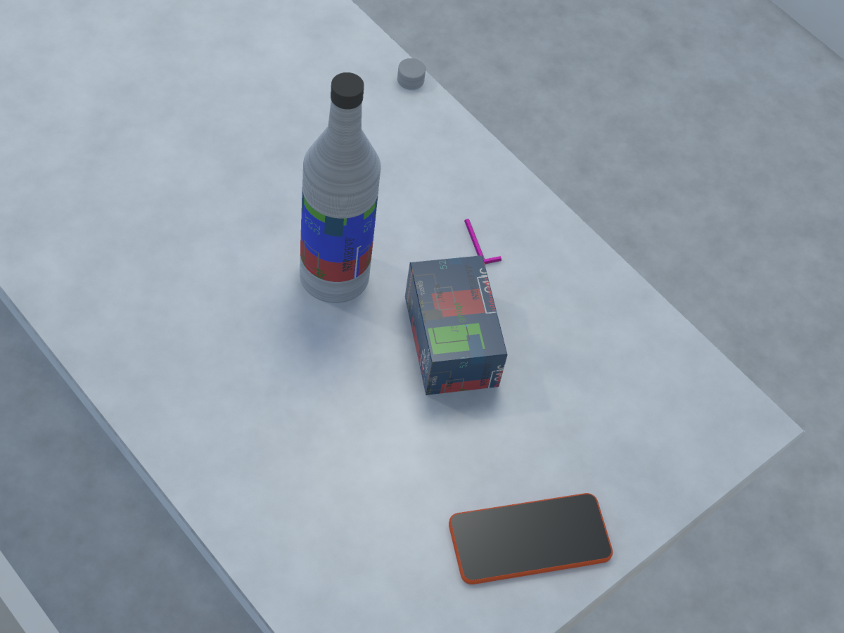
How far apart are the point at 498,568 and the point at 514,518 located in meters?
0.056

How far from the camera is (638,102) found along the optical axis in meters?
2.773

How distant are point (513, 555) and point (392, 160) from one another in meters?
0.505

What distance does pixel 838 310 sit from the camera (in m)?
2.538

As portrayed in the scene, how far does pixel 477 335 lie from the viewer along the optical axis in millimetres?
1434

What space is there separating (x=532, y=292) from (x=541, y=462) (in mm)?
209

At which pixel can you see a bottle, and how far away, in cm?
(339,200), 136.8 cm

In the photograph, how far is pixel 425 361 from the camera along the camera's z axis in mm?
1447

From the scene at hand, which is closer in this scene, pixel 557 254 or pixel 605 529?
pixel 605 529

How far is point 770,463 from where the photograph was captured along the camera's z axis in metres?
1.477

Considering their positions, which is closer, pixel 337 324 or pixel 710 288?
pixel 337 324

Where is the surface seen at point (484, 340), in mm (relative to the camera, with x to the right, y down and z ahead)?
(64, 25, 1431)

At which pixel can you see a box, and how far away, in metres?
(455,325), 1.438 metres

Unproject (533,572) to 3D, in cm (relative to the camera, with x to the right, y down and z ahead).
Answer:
(10.7, 24.6, 136.0)

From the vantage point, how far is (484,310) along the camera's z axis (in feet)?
4.760

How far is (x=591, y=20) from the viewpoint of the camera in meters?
2.886

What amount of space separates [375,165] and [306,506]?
1.113 ft

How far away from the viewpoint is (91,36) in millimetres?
1696

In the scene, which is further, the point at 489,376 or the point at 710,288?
the point at 710,288
